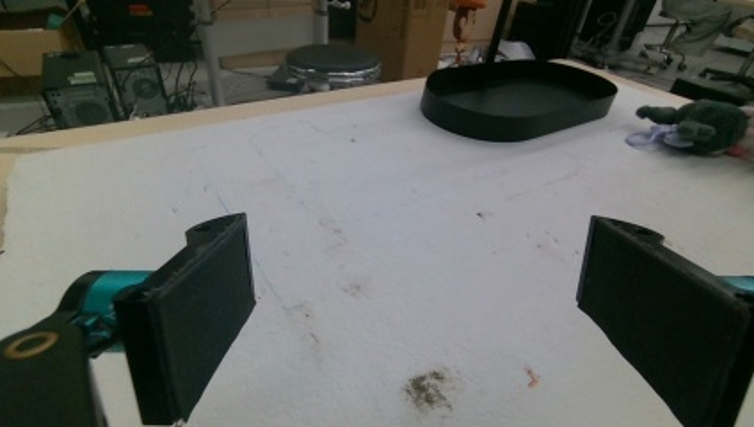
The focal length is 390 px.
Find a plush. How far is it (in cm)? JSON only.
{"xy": [708, 128], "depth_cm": 40.5}
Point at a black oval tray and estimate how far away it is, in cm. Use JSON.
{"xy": [509, 102], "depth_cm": 52.0}
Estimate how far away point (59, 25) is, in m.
1.913
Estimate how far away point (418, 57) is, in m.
2.212
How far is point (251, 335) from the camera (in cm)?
19.8
